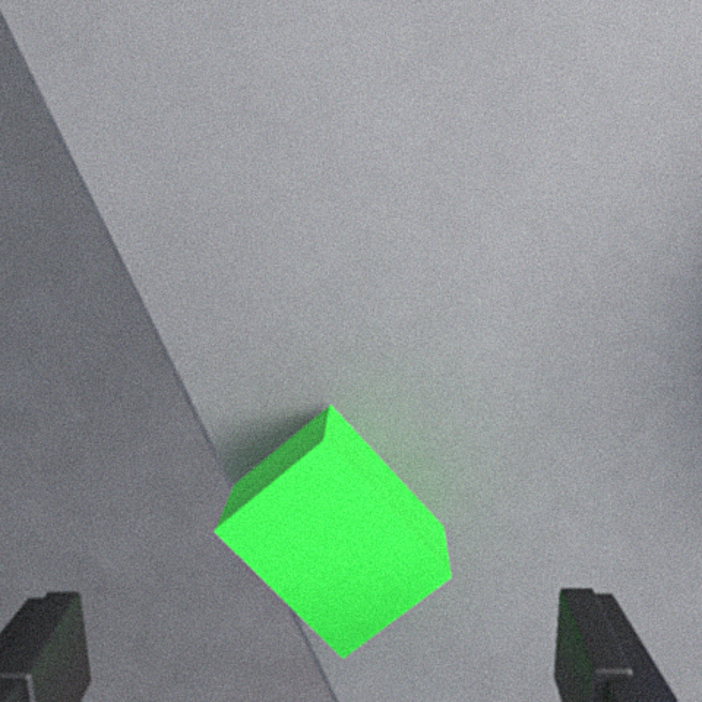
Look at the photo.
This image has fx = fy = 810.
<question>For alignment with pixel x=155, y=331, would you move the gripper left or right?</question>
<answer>left</answer>
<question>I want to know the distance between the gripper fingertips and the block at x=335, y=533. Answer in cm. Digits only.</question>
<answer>2.5</answer>
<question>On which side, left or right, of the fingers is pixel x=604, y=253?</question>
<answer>right</answer>
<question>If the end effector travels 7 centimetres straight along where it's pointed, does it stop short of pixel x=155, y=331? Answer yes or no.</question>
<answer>no</answer>
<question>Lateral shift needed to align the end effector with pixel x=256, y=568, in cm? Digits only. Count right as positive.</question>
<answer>-1.5</answer>
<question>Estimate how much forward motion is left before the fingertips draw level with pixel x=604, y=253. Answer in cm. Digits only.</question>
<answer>4.8</answer>
